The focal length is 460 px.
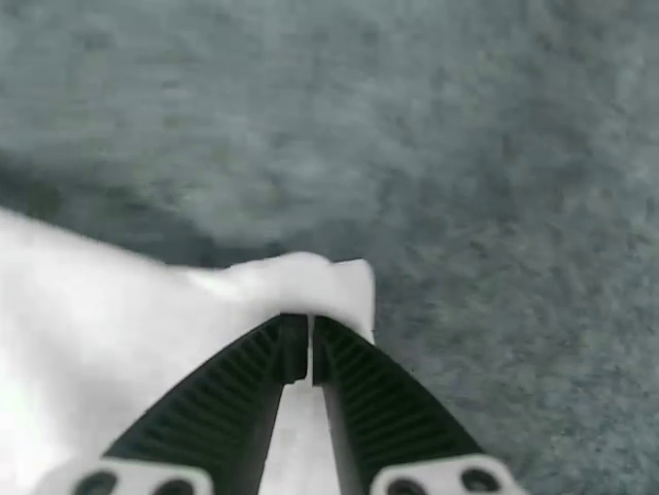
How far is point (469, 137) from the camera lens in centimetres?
13.0

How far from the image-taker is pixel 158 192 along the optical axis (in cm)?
12.0

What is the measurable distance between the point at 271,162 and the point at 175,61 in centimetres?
3.3

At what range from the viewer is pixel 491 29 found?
0.412 ft

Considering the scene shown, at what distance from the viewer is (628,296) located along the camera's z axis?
0.484 ft

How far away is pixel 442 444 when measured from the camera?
83mm

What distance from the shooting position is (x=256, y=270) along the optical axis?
126mm

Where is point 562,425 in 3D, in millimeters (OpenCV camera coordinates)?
(73, 58, 153)

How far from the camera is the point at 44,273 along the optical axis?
0.387 feet

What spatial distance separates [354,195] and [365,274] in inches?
0.90

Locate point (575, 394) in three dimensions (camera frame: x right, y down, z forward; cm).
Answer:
(7.6, 4.7, 15.1)

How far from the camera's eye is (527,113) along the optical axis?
0.132 meters

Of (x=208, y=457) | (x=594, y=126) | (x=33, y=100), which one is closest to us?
(x=208, y=457)

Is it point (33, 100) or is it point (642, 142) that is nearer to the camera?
point (33, 100)

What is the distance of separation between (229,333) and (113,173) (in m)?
0.051

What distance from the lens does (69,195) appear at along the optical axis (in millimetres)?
117

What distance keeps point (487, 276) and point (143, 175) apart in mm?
100

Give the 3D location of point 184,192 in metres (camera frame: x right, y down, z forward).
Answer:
(-0.040, -0.015, 0.121)

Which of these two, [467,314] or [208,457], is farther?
[467,314]

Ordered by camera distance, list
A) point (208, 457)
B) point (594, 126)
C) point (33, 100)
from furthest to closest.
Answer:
point (594, 126), point (33, 100), point (208, 457)

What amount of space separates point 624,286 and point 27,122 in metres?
0.174

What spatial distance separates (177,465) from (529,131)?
12.0 centimetres

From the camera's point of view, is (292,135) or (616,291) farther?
(616,291)
